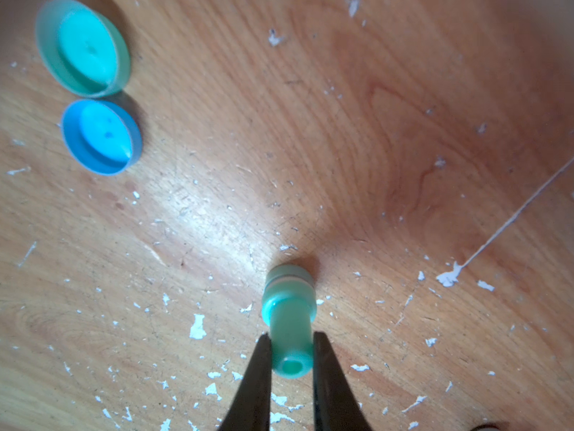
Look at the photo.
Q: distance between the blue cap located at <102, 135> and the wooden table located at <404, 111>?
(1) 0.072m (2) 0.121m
2
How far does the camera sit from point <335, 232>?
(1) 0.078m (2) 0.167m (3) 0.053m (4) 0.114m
4
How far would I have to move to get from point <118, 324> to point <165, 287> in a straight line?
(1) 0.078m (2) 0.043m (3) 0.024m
2
